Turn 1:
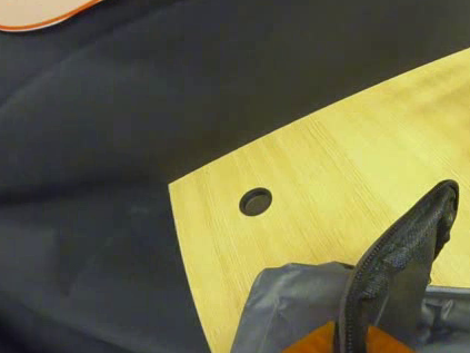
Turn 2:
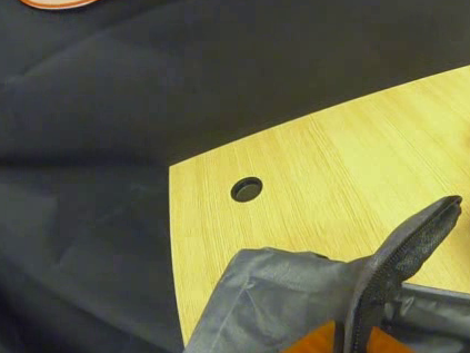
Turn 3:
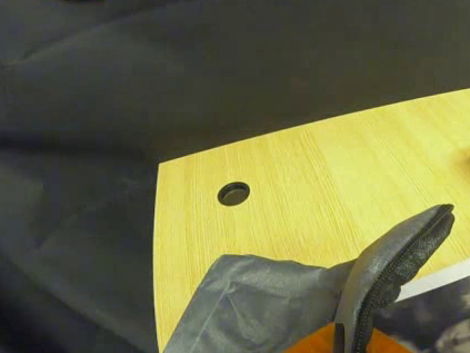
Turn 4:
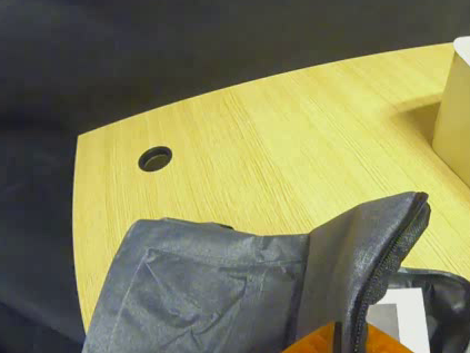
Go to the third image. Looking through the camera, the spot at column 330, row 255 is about 49.4 centimeters away.
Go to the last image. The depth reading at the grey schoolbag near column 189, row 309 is 38.1 centimeters.
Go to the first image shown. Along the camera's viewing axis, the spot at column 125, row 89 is 55.1 centimeters out.
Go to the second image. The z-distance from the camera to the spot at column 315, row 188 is 58.8 centimeters.
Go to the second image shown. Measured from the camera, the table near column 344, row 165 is 60.2 centimeters away.
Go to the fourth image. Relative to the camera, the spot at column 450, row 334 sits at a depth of 28.1 centimeters.
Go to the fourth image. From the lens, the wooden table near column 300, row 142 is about 57.6 centimeters away.
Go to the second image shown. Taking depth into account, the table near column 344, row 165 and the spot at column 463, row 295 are 33.9 centimeters apart.
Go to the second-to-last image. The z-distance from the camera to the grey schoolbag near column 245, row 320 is 43.1 centimeters.
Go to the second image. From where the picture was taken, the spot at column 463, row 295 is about 32.3 centimeters away.
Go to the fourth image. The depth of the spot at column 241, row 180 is 53.6 centimeters.
